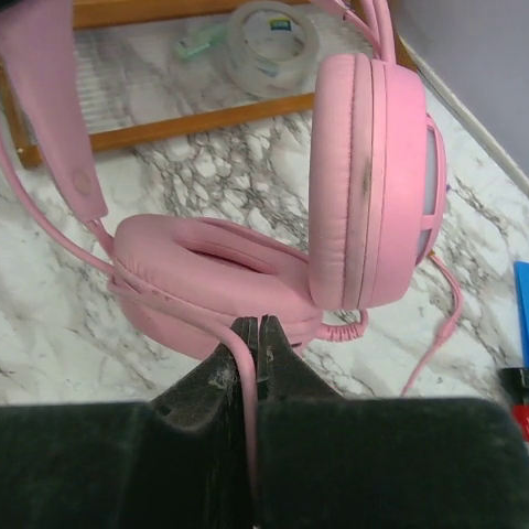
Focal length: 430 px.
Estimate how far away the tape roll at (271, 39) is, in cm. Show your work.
Actual size ≈ 10.9 cm
Edge pixels: (226, 49), (317, 49)
Size in pixels = 317 - 226 = 91 px
Depth = focal length · actual size / size in pixels = 430 · 10.9 / 91 = 51.5 cm
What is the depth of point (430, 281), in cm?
51.8
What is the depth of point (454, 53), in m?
0.594
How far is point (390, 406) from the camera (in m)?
0.033
